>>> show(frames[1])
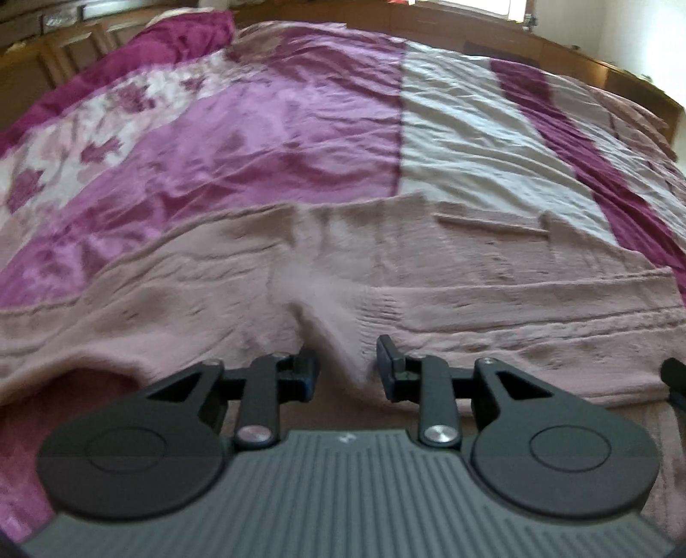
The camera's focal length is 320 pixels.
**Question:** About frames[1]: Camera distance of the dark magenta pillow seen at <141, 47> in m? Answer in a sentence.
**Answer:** From where the picture was taken, the dark magenta pillow seen at <141, 47> is about 0.582 m away.

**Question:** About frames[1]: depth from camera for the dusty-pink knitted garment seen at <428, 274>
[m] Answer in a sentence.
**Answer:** Seen from the camera, the dusty-pink knitted garment seen at <428, 274> lies at a depth of 0.240 m.

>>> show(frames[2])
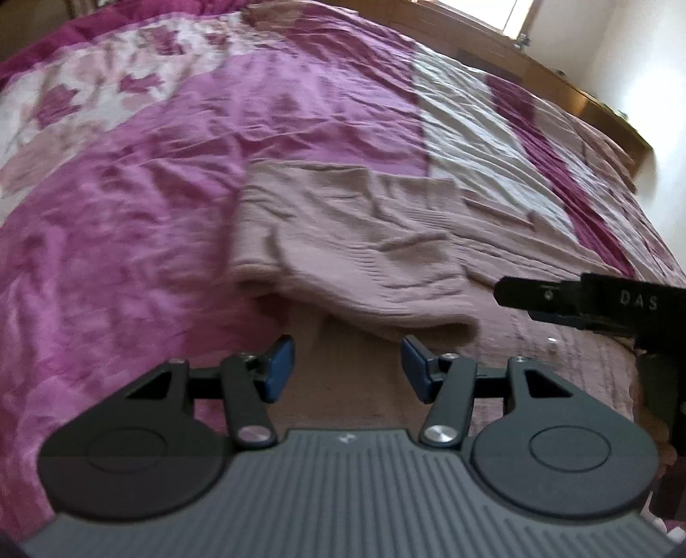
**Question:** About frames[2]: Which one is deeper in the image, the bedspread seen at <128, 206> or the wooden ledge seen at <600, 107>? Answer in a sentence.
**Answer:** Comparing the wooden ledge seen at <600, 107> with the bedspread seen at <128, 206>, the object at greater depth is the wooden ledge.

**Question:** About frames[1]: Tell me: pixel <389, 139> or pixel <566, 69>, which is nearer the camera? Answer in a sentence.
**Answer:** Weighing pixel <389, 139> against pixel <566, 69> for camera distance, the nearer is pixel <389, 139>.

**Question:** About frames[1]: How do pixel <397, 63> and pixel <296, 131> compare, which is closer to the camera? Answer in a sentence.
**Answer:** Between pixel <296, 131> and pixel <397, 63>, the nearer to the camera turns out to be pixel <296, 131>.

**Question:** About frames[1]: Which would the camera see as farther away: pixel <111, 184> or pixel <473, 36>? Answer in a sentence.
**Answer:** Between pixel <111, 184> and pixel <473, 36>, the greater distance from the camera belongs to pixel <473, 36>.

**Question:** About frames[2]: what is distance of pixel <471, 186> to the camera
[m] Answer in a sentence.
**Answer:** Seen from the camera, pixel <471, 186> lies at a depth of 0.430 m.

